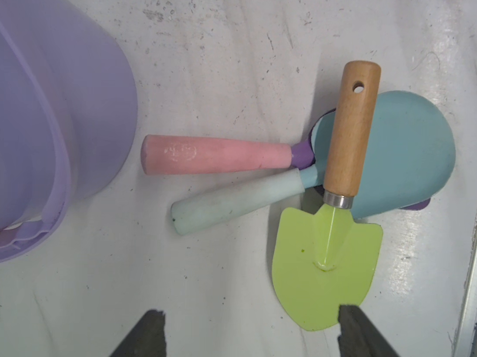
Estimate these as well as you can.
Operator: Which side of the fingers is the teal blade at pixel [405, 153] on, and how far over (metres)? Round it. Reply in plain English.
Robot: From here, 0.11 m to the right.
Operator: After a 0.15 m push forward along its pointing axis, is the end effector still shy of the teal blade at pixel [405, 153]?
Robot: no
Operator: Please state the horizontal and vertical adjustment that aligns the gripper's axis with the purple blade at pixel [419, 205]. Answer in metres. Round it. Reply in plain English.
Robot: It's 0.12 m to the right and 0.03 m down.
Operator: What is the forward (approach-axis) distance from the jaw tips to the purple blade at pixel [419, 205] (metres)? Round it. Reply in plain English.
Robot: 0.10 m from the fingertips.
